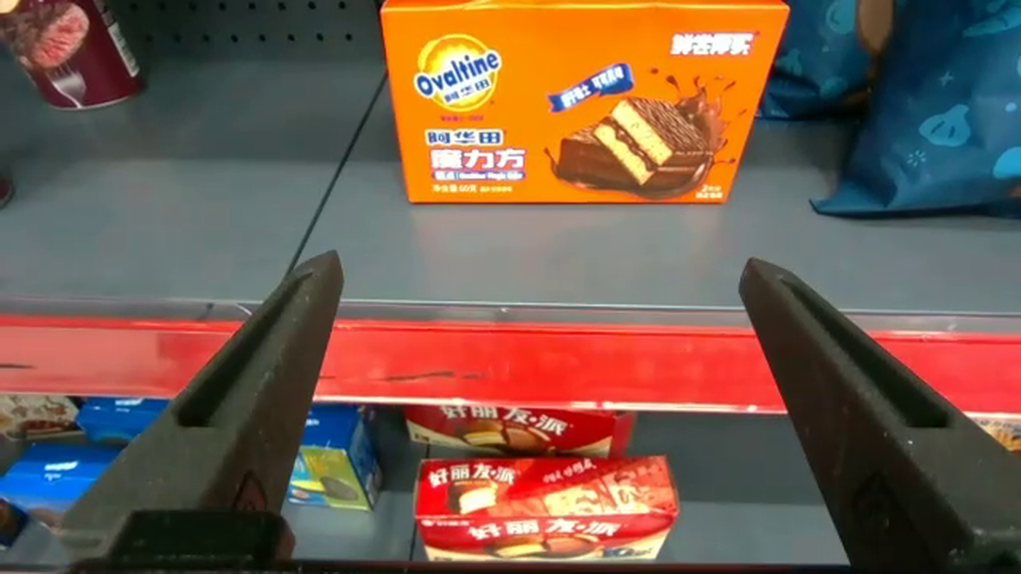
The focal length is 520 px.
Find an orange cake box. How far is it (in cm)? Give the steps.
Location: (583, 98)
Edge pixels: (394, 101), (756, 101)
Span in the image = 756 − 394 = 362 px
Actual span ≈ 18.2 cm
Distance = focal length × actual span ÷ span in the image = 520 × 18.2 ÷ 362 = 26.1 cm
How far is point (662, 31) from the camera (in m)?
0.241
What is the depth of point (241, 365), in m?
0.087
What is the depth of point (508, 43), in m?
0.251
